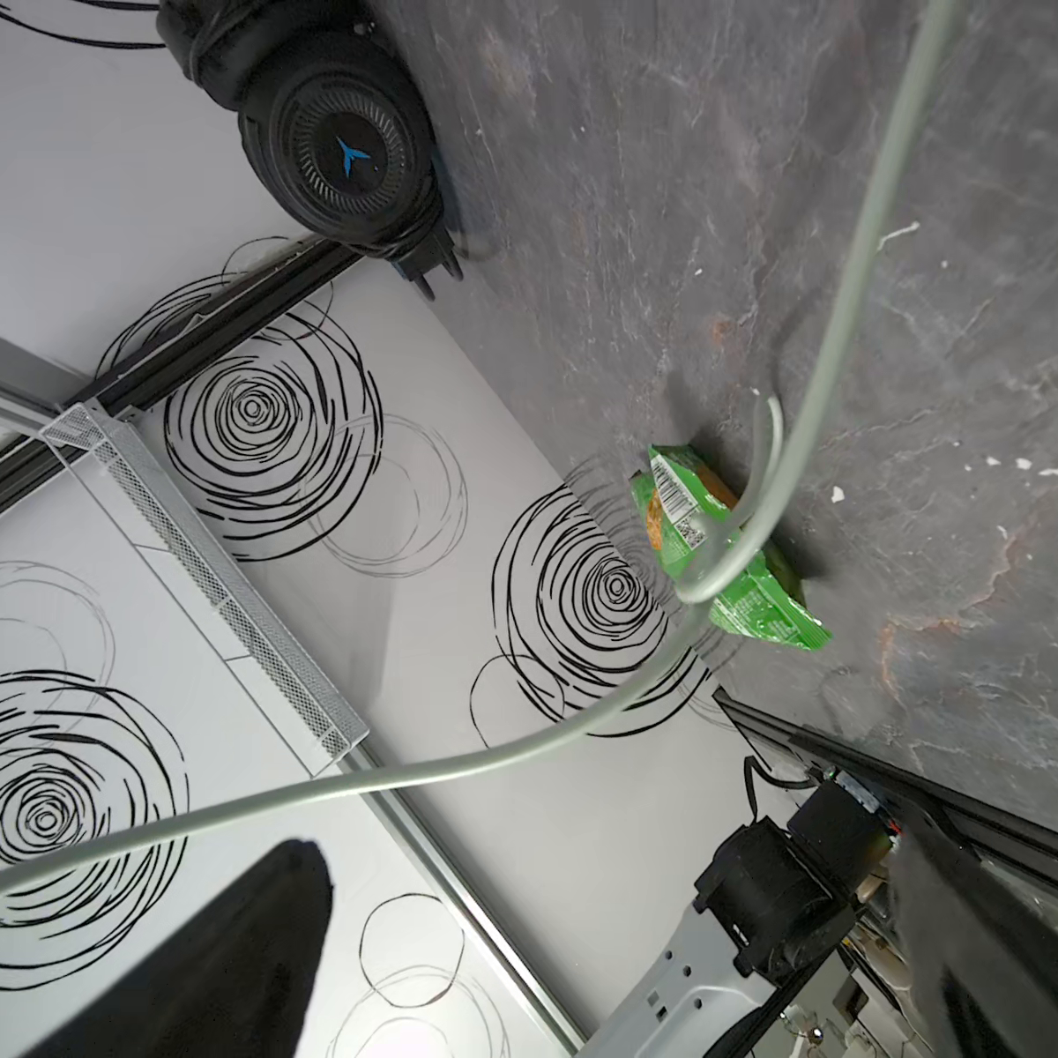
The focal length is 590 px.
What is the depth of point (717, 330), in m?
0.25
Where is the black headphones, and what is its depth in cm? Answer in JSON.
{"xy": [289, 60], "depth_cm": 30.4}
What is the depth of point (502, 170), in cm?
32.1
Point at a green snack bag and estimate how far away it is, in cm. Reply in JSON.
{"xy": [677, 494], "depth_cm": 30.8}
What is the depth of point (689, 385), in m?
0.30
